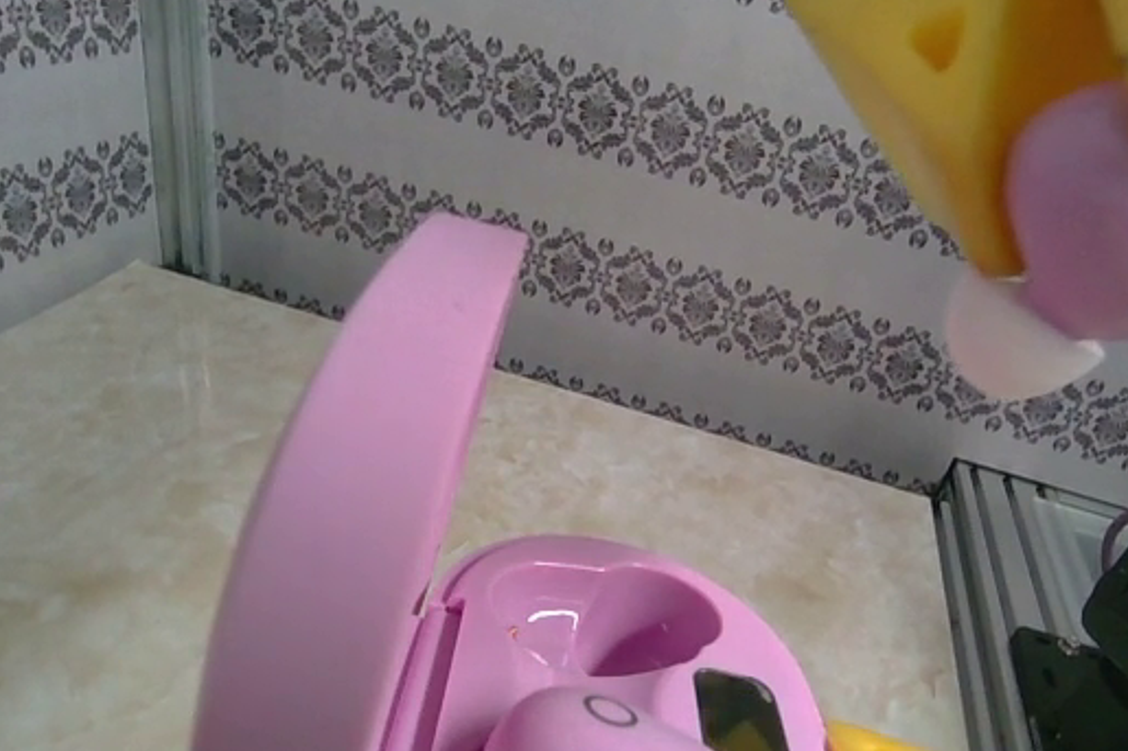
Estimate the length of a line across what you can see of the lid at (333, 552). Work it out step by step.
True span ≈ 1.2 cm
Edge pixels: (245, 526), (428, 581)
Span in the image = √((428 - 245)² + (581 - 526)²) = 191 px
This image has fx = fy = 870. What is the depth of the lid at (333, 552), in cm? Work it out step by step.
Distance = focal length · true span / span in the image = 870 · 1.2 / 191 = 5.5 cm
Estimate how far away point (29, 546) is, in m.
0.466
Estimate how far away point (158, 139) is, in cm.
73.8
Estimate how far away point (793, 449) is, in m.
0.786
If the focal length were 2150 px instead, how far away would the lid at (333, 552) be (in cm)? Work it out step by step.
Distance = focal length · true span / span in the image = 2150 · 1.2 / 191 = 13.5 cm
